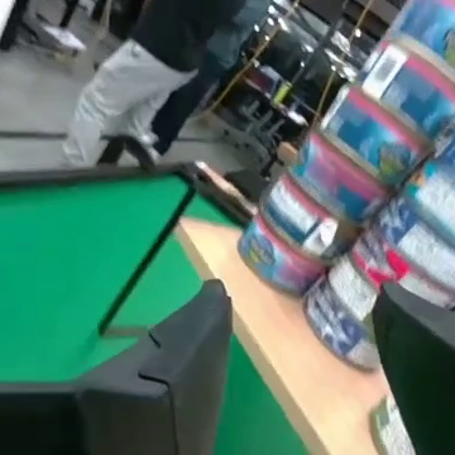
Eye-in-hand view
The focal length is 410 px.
(1) how far away is the on-edge tin at (282, 266) from the camera in this shot
Give it in centimeters. Roughly is fine. Write numbers in words.
Solution: Thirty-four centimetres
